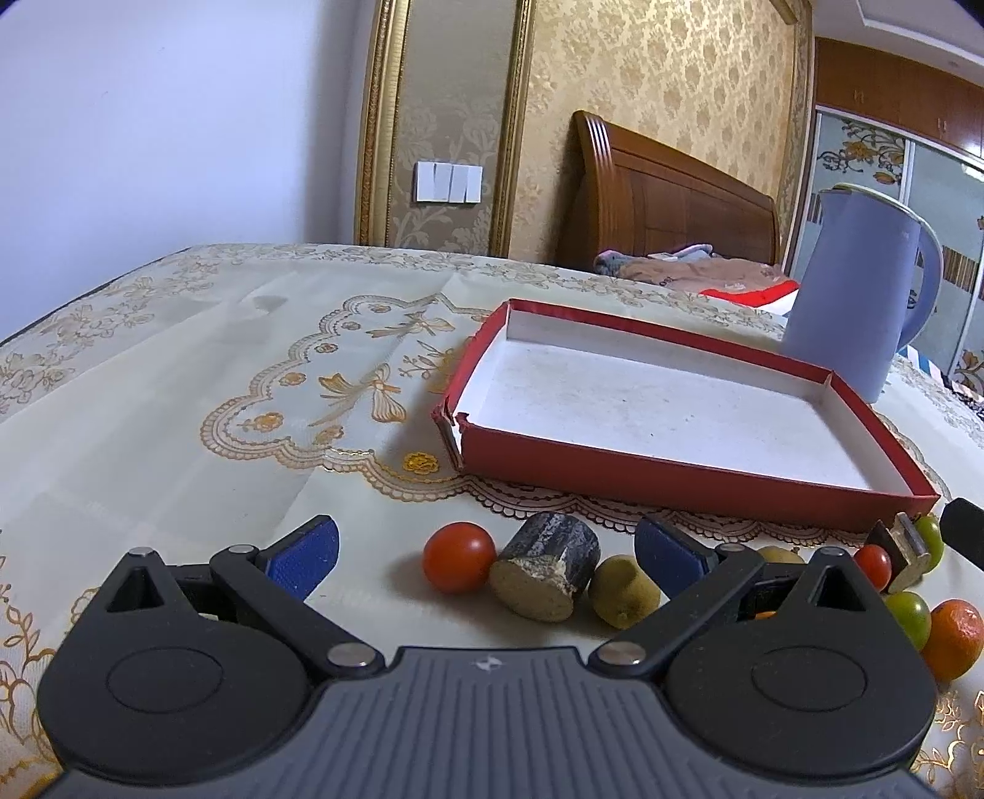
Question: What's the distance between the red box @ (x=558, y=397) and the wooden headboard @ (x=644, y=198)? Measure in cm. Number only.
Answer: 126.5

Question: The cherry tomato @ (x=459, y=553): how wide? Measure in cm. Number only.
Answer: 2.5

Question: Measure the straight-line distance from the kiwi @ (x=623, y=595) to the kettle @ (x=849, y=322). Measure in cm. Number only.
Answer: 43.8

